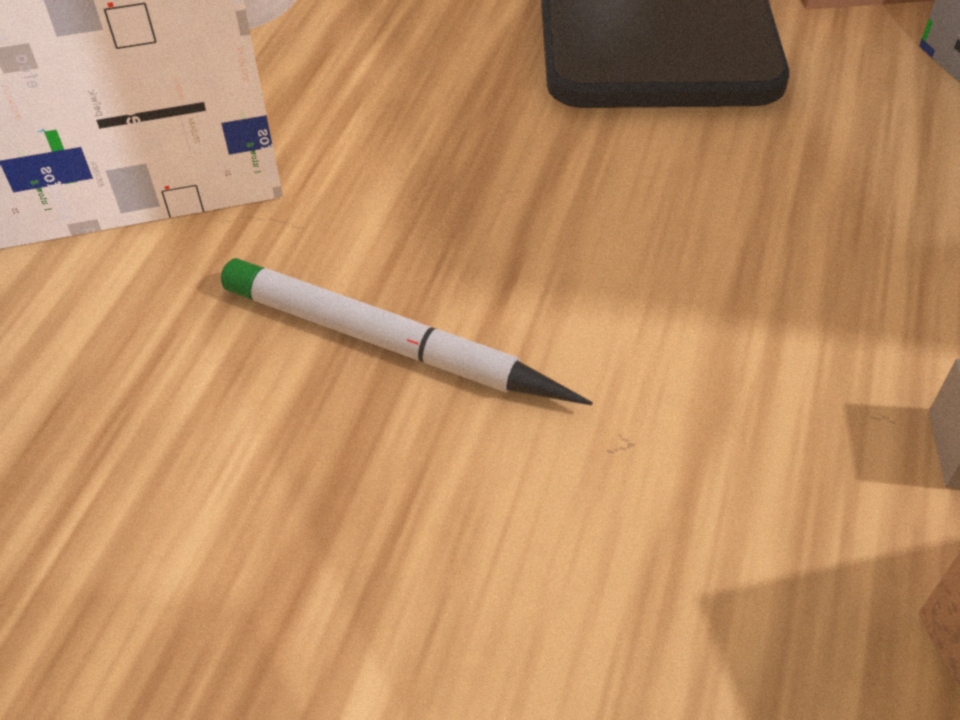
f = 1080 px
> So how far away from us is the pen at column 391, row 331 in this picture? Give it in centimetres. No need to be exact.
24 cm
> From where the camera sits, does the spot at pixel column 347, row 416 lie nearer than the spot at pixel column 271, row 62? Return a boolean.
true
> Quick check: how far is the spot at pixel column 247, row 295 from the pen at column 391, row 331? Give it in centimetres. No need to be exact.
4 cm
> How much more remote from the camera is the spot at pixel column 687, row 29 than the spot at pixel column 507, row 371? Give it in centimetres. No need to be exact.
8 cm
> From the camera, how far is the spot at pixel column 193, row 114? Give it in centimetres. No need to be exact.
26 cm
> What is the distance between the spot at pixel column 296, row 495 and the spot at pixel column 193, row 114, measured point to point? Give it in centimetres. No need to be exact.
10 cm
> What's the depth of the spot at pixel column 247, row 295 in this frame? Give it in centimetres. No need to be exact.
26 cm
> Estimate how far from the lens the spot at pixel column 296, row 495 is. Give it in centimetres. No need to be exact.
23 cm
